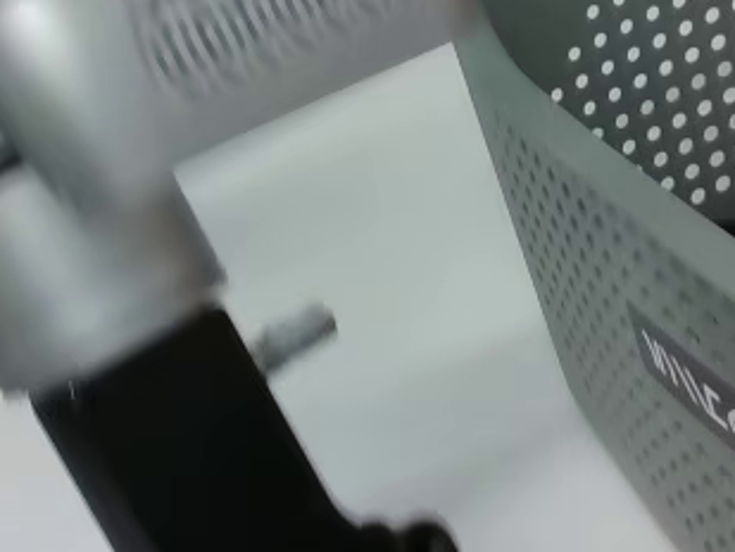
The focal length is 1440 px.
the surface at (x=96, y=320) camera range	29 centimetres
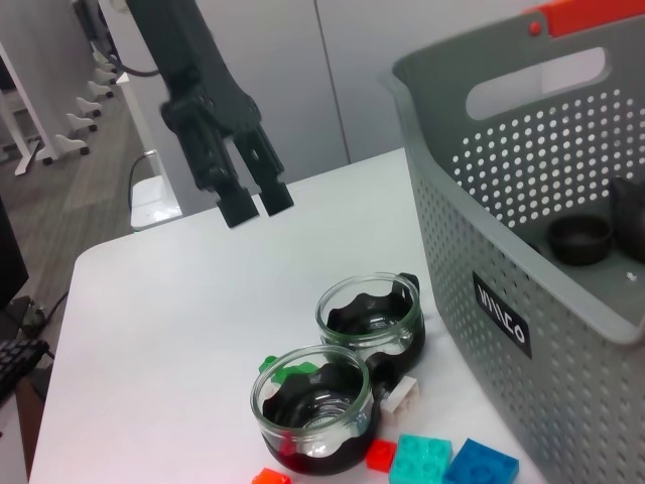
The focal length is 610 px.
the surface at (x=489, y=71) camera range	43 centimetres
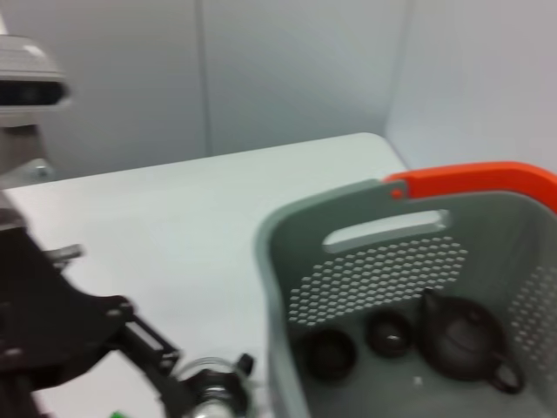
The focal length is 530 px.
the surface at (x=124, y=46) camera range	64 centimetres
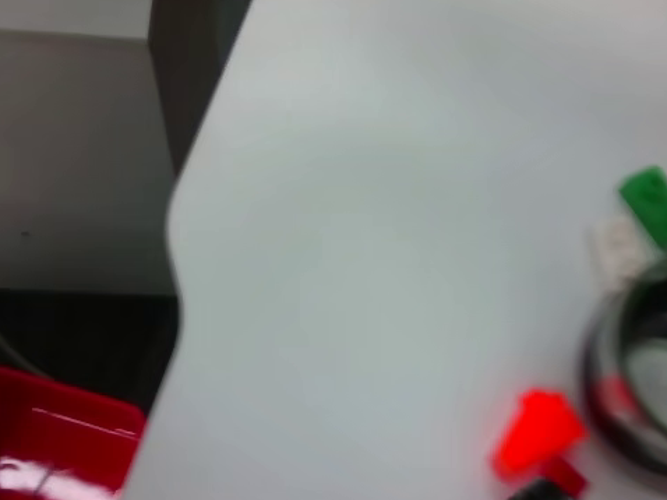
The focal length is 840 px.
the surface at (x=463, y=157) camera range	35 centimetres
